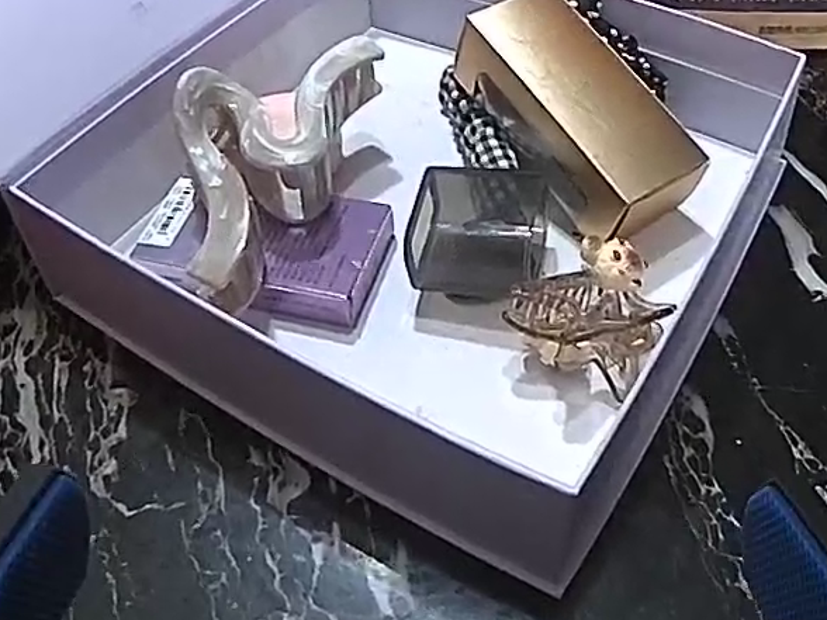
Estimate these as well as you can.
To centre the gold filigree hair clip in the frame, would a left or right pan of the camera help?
right
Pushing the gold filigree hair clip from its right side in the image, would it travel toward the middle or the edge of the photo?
the middle
